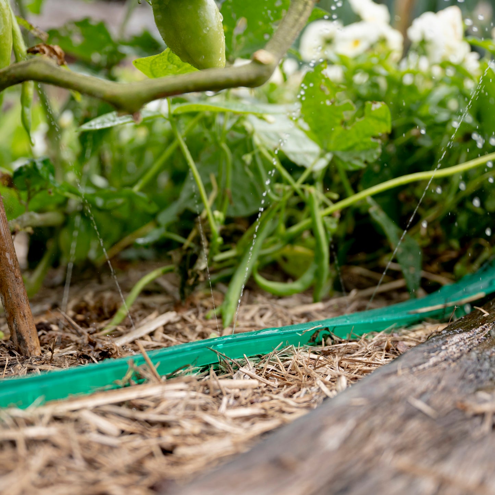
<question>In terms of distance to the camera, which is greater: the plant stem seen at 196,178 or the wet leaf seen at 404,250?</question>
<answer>Looks like the wet leaf.</answer>
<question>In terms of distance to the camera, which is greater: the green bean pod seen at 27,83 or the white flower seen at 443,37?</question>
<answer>Looks like the white flower.</answer>
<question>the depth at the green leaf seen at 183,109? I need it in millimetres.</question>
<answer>460 millimetres.</answer>
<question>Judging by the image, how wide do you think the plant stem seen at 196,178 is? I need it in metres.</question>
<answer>Something like 0.005 metres.</answer>
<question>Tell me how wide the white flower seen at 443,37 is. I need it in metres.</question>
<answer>I'd estimate 0.066 metres.</answer>
